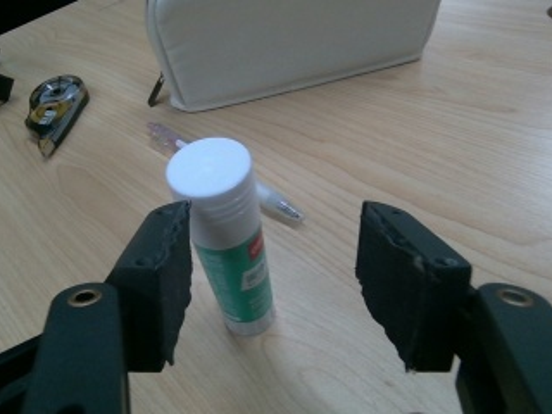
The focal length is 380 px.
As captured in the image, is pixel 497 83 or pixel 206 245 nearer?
pixel 206 245

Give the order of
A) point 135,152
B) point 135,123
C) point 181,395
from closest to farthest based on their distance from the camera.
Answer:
point 181,395 < point 135,152 < point 135,123

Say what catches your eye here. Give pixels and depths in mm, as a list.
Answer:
- glue stick [223, 237]: 124 mm
- pen [271, 200]: 218 mm

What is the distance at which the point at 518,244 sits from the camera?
0.20 metres

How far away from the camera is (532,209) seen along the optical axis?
0.683 feet

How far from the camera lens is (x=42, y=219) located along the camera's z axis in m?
0.23

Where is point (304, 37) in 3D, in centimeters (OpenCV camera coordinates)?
(1.9, -11.8, 26.3)

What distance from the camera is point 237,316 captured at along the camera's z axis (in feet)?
0.53

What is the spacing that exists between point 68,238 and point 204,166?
0.15 m

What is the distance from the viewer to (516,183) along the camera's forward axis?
0.22m

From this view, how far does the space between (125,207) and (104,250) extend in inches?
1.31

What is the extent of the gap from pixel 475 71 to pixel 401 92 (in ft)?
0.20

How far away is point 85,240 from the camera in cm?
21.7

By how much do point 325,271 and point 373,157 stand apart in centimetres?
9.0

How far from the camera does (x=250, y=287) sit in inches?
5.79

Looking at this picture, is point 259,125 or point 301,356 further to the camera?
point 259,125

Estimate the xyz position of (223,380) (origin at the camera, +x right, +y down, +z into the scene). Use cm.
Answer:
(-2.3, 7.5, 16.0)

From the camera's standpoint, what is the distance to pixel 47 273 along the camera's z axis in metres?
0.20
